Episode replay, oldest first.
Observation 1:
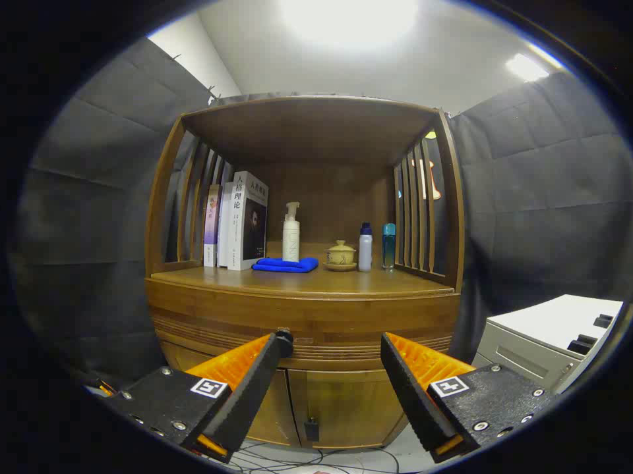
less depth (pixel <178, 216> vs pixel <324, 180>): pixel <324, 180>
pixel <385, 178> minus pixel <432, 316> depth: 0.38 m
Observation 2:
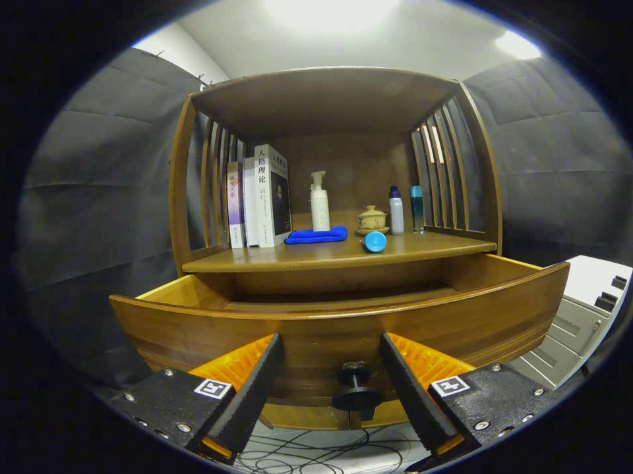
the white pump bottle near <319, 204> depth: 0.51 m
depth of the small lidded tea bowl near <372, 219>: 0.49 m
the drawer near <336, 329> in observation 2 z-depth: 0.13 m
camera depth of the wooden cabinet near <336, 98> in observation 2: 0.38 m
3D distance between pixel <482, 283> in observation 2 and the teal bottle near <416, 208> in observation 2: 0.31 m
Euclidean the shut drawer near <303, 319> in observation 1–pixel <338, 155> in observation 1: 0.50 m
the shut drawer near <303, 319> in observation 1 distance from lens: 0.27 m
